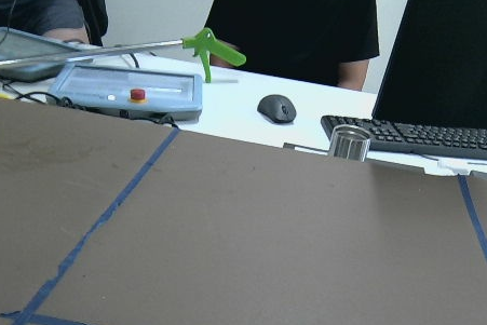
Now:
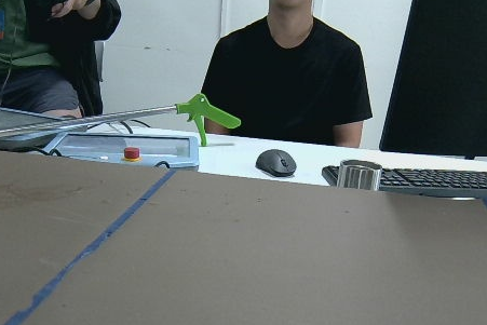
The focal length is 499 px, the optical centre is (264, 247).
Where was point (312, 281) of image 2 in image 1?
[290, 260]
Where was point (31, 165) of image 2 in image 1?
[46, 120]
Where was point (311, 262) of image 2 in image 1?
[292, 240]
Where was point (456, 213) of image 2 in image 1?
[431, 191]
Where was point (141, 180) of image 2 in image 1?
[147, 141]
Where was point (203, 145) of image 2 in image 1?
[207, 81]
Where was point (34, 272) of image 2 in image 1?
[57, 241]
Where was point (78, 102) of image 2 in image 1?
[83, 19]
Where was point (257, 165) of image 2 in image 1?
[259, 109]
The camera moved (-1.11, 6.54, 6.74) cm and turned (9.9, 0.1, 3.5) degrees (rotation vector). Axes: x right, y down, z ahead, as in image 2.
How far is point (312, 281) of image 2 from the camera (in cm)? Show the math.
Same point in image 1: (290, 260)
Lens distortion: small
With the camera's turn undone = (290, 260) rotated by (-9.9, -0.1, -3.5) degrees = (293, 346)
Disparity in y = 346 − 281 = 65 px
Pixels from centre = 346 − 247 = 99 px
Depth = (focal length × move down − pixels from centre × move ahead) ÷ disparity = (499 × 6.54 − 99 × 6.74) ÷ 65 = (3263.46 − 667.26) ÷ 65 = 2596.2 ÷ 65 = 39.9 cm
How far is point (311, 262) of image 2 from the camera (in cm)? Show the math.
Same point in image 1: (292, 240)
Lens distortion: small
With the camera's turn undone = (292, 240) rotated by (-9.9, -0.1, -3.5) degrees = (294, 325)
Disparity in y = 325 − 262 = 63 px
Pixels from centre = 325 − 247 = 78 px
Depth = (focal length × move down − pixels from centre × move ahead) ÷ disparity = (499 × 6.54 − 78 × 6.74) ÷ 63 = (3263.46 − 525.72) ÷ 63 = 2737.74 ÷ 63 = 43.5 cm
